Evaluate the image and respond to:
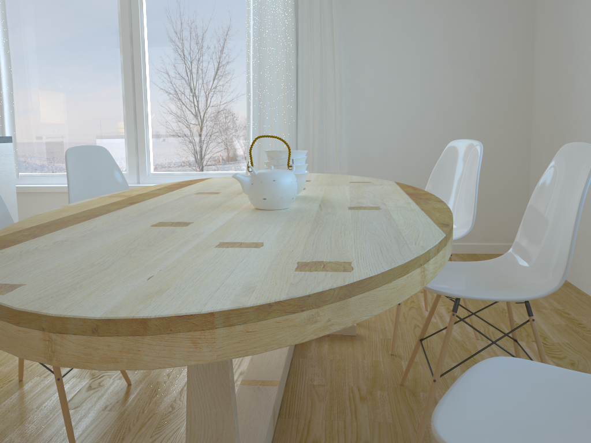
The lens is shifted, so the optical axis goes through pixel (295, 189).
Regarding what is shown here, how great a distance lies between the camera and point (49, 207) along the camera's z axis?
13.9ft

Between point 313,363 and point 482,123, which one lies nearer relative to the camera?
point 313,363

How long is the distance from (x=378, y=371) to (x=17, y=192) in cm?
352

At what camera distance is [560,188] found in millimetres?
1628

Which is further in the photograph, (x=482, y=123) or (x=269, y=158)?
(x=482, y=123)

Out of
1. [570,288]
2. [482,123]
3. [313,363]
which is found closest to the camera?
[313,363]

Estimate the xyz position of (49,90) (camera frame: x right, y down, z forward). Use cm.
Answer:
(-203, -82, 421)

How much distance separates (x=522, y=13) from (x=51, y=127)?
3.79 meters

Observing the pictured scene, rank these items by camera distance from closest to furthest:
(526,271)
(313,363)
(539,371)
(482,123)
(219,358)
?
(219,358)
(539,371)
(526,271)
(313,363)
(482,123)

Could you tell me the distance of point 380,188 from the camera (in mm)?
1937

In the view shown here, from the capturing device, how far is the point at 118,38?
4109mm

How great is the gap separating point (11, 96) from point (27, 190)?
765 mm

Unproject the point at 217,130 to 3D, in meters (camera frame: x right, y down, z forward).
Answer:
(-0.63, -0.47, 4.11)

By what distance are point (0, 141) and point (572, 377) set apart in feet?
10.2

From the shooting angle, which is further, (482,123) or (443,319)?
(482,123)

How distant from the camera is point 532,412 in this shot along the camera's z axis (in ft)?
2.93

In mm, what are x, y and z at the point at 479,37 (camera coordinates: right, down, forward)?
(1354, -1113, 3752)

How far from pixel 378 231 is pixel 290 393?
40.0 inches

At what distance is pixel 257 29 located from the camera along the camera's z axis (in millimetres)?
3852

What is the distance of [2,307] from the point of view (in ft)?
2.19

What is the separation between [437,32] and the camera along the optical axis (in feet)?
12.4

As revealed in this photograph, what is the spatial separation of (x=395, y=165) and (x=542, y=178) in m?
2.19

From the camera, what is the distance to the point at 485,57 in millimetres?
3763
